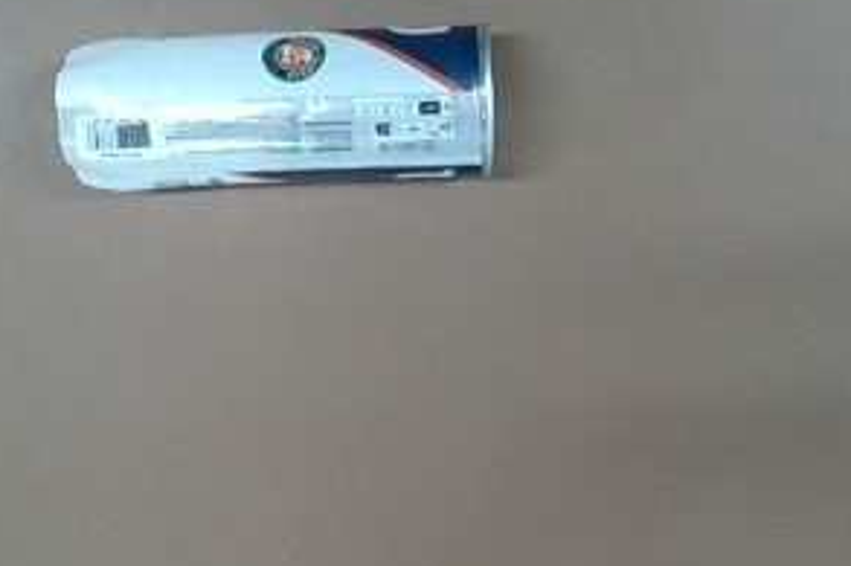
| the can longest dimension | 0.206 m. |
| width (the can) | 0.070 m. |
